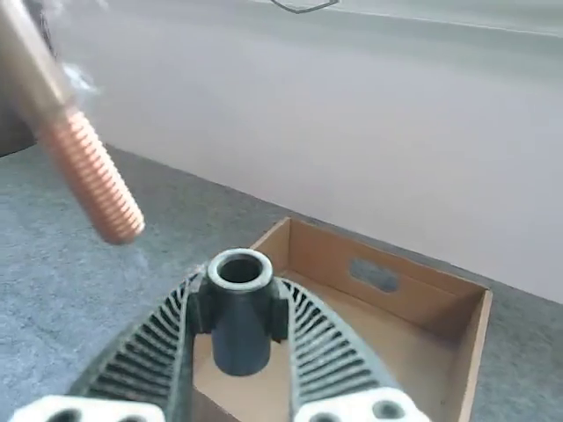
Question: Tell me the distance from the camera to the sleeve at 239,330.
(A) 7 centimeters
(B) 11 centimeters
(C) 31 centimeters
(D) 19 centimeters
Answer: B

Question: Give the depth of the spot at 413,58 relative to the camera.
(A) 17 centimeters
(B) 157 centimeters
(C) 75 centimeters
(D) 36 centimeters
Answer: D

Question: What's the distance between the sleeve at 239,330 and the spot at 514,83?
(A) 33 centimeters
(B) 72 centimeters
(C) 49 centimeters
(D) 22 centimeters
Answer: A

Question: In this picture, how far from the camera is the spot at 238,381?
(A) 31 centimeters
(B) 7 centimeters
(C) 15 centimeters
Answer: A

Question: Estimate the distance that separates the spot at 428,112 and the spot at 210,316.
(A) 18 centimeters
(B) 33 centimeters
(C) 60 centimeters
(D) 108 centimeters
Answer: B

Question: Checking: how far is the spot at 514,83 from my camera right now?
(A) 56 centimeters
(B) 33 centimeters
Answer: B

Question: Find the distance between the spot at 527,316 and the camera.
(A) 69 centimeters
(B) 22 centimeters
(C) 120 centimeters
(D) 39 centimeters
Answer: D

